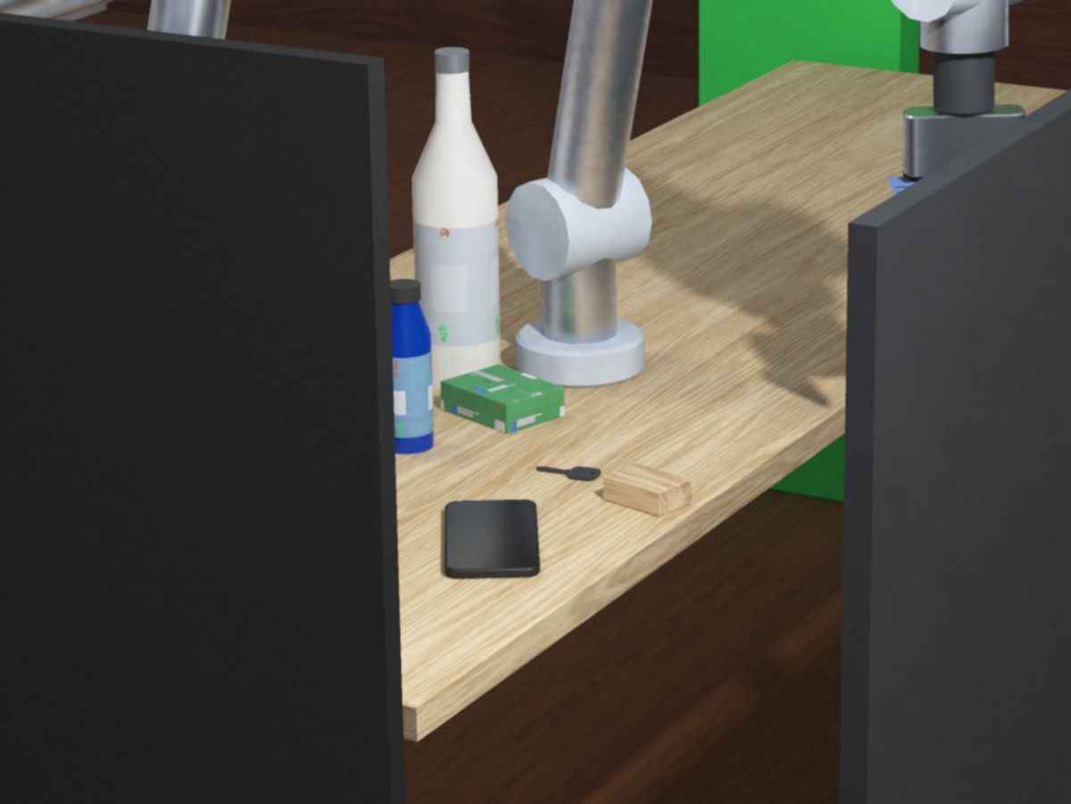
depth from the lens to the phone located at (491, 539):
2.74 metres
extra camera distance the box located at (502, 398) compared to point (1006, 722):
0.50 metres
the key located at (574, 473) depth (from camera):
2.90 metres
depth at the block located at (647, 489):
2.81 metres
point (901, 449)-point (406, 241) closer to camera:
point (901, 449)
